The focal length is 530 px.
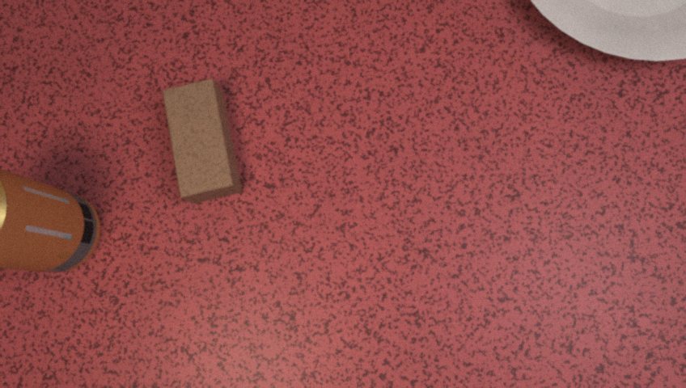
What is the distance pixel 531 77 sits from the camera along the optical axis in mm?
444

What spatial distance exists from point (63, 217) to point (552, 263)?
0.37m

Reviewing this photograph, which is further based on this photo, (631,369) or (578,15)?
(578,15)

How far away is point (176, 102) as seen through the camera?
1.390 ft

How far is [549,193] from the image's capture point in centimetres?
42.5

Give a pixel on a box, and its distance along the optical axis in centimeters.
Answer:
(201, 141), 41.6 centimeters

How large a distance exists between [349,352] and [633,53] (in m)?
0.33

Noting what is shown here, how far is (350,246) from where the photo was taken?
426 mm

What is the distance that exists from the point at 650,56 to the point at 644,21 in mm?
42

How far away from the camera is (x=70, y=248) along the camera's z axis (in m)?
0.40

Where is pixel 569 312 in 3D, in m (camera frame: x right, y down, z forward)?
(0.174, 0.091, 0.408)

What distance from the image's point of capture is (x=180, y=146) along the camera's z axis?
41.6cm

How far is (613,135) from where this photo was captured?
16.99 inches

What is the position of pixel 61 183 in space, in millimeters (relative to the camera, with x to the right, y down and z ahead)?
(-239, -9, 449)

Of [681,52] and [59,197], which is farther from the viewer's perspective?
[681,52]

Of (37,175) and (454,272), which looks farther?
(37,175)

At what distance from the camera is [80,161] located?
0.45 metres

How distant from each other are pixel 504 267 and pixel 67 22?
0.44 meters
